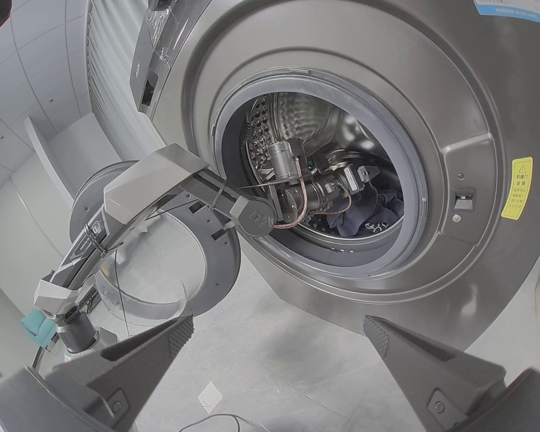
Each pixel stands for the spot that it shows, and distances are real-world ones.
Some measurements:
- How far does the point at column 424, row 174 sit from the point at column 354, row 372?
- about 51 centimetres
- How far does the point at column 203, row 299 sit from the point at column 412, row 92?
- about 56 centimetres
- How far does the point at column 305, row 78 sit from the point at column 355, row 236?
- about 28 centimetres
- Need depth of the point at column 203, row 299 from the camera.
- about 46 centimetres
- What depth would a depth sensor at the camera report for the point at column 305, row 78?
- about 13 centimetres
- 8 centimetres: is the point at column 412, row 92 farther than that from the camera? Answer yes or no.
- yes
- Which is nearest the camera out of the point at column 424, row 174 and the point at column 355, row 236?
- the point at column 424, row 174
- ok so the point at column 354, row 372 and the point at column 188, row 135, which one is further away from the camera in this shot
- the point at column 354, row 372
